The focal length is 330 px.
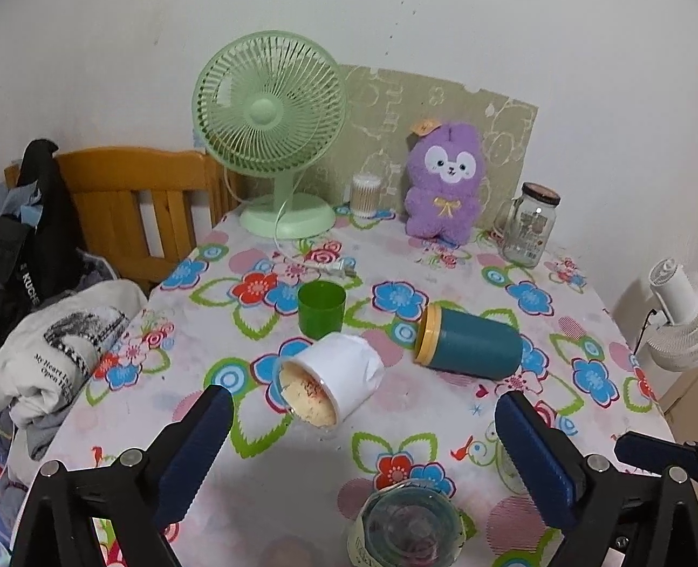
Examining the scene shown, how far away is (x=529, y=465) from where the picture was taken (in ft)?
0.255

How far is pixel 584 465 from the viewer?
61 millimetres

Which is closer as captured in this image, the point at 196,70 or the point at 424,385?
the point at 424,385

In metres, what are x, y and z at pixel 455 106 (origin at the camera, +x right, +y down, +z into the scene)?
(0.194, -0.331, 0.533)

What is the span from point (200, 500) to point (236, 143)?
16.42 inches

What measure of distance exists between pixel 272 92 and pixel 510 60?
43.9 cm

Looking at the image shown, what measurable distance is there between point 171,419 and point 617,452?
0.343 m

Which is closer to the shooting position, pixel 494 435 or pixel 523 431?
pixel 523 431

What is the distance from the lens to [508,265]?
0.538 m

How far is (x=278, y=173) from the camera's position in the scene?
0.467 meters

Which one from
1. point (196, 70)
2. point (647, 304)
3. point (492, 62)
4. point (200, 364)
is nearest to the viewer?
point (200, 364)

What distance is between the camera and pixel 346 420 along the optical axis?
0.919 feet

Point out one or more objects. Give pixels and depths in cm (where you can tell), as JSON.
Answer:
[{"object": "white cup", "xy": [329, 386], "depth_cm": 23.4}, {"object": "green fan", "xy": [273, 135], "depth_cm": 40.1}, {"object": "white fan", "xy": [688, 321]}, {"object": "yellow lid", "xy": [431, 336], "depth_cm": 30.9}, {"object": "small green cup", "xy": [321, 308], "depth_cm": 37.2}]

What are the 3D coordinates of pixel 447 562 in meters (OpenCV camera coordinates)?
(0.052, 0.152, 0.127)

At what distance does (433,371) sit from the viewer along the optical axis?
334 mm

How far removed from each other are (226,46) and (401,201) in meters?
0.445

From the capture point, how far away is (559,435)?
0.075 meters

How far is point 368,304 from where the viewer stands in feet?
1.366
